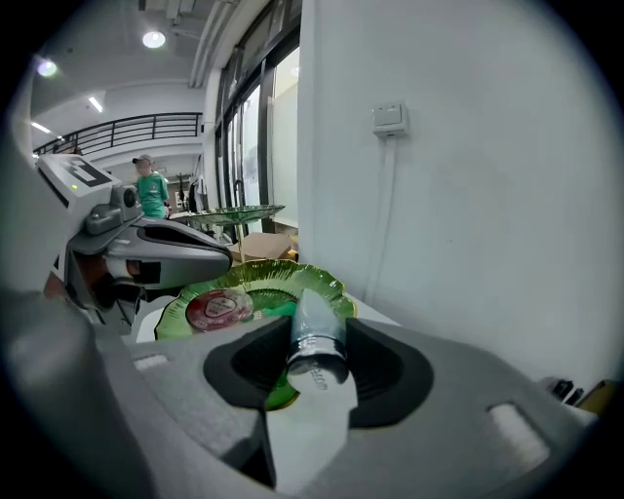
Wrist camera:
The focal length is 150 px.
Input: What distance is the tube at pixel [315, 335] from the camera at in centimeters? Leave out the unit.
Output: 9.3
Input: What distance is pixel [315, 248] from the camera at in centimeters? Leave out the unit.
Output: 61.7
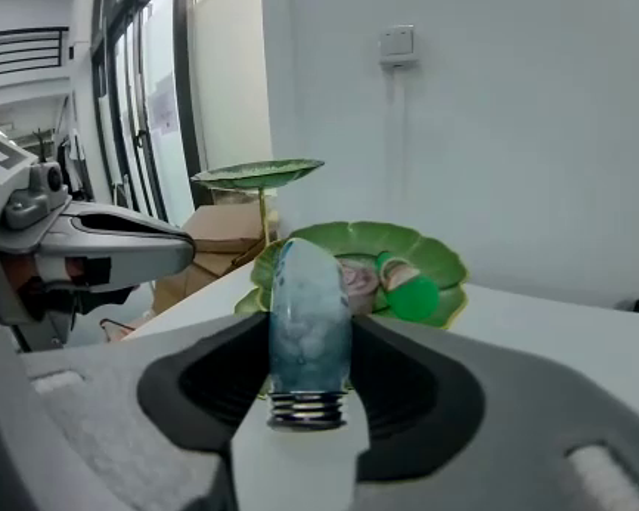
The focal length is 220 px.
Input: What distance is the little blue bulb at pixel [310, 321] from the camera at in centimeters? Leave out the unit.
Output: 10.5
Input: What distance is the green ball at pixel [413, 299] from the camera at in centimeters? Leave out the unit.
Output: 15.7
